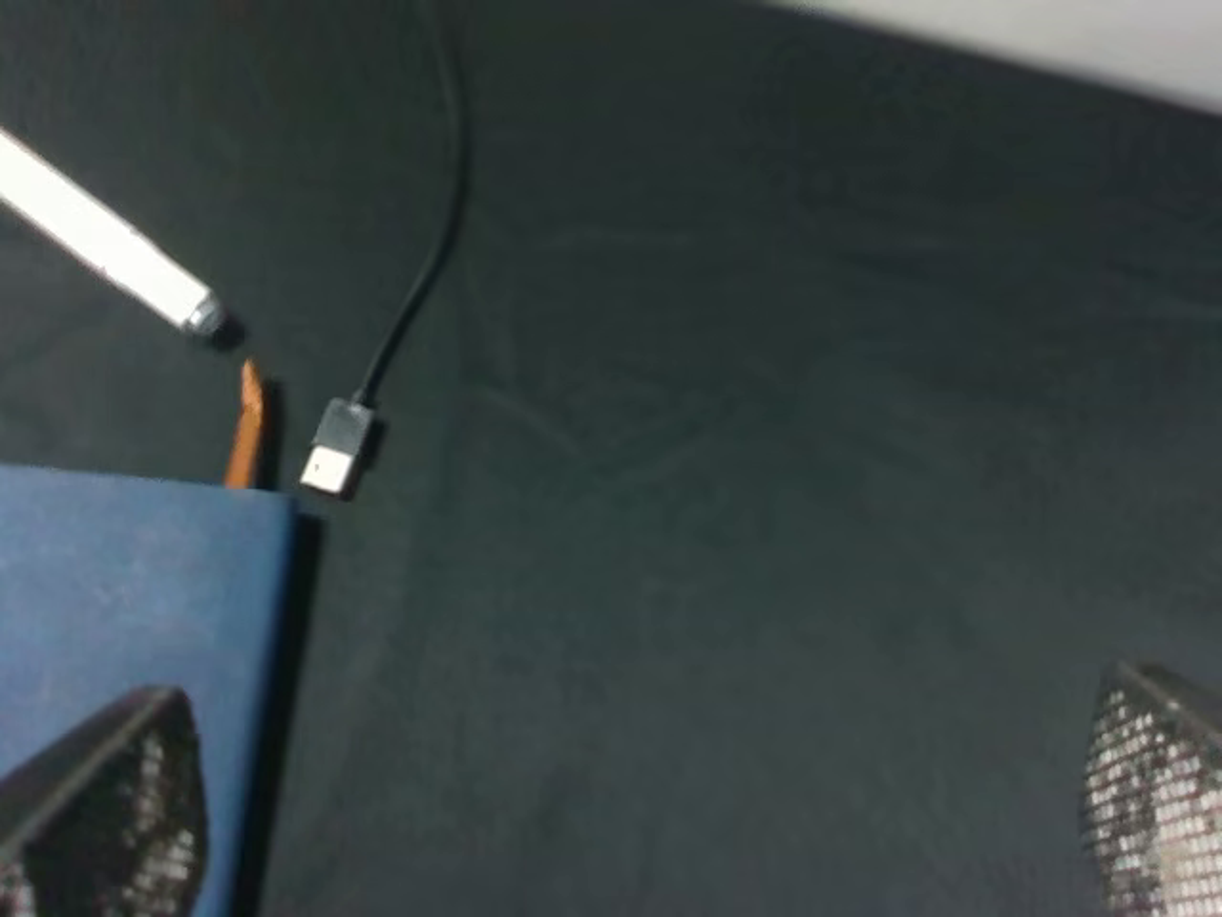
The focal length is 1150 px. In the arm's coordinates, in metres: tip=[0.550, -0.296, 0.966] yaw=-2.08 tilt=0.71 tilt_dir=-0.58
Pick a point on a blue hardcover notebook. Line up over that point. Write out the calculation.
Blue hardcover notebook: at (134, 595)
Spot straight below the gripper: (574, 814)
Offset right in the picture ≈ -0.118 m
Offset up in the picture ≈ 0.057 m
Picture right, in the arm's axes = (cos(yaw), sin(yaw)) = (cos(-2.08), sin(-2.08)) = (-0.487, -0.873)
Picture up, in the arm's axes = (-sin(yaw), cos(yaw)) = (0.873, -0.487)
Move = offset right · picture right + offset up · picture up = -0.118 · (-0.487, -0.873) + 0.057 · (0.873, -0.487) = (0.107, 0.075) m
New position = tip + move = (0.550, -0.296) + (0.107, 0.075) = (0.657, -0.221) m
Distance to move = √(0.107² + 0.075²) = 0.131 m
Lined up before the move (within 0.02 m)? 0.131 ≥ 0.02, so no
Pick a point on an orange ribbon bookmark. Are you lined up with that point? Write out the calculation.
Orange ribbon bookmark: at (245, 426)
Spot straight below the gripper: (574, 814)
Offset right in the picture ≈ -0.100 m
Offset up in the picture ≈ 0.114 m
Picture right, in the arm's axes = (cos(yaw), sin(yaw)) = (cos(-2.08), sin(-2.08)) = (-0.487, -0.873)
Picture up, in the arm's axes = (-sin(yaw), cos(yaw)) = (0.873, -0.487)
Move = offset right · picture right + offset up · picture up = -0.100 · (-0.487, -0.873) + 0.114 · (0.873, -0.487) = (0.148, 0.032) m
New position = tip + move = (0.550, -0.296) + (0.148, 0.032) = (0.698, -0.264) m
Distance to move = √(0.148² + 0.032²) = 0.151 m
Lined up (within 0.02 m)? 0.151 ≥ 0.02, so no
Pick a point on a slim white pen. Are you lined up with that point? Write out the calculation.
Slim white pen: at (96, 237)
Spot straight below the gripper: (574, 814)
Offset right in the picture ≈ -0.150 m
Offset up in the picture ≈ 0.175 m
Picture right, in the arm's axes = (cos(yaw), sin(yaw)) = (cos(-2.08), sin(-2.08)) = (-0.487, -0.873)
Picture up, in the arm's axes = (-sin(yaw), cos(yaw)) = (0.873, -0.487)
Move = offset right · picture right + offset up · picture up = -0.150 · (-0.487, -0.873) + 0.175 · (0.873, -0.487) = (0.226, 0.046) m
New position = tip + move = (0.550, -0.296) + (0.226, 0.046) = (0.776, -0.250) m
Distance to move = √(0.226² + 0.046²) = 0.231 m
Lined up (within 0.02 m)? 0.231 ≥ 0.02, so no
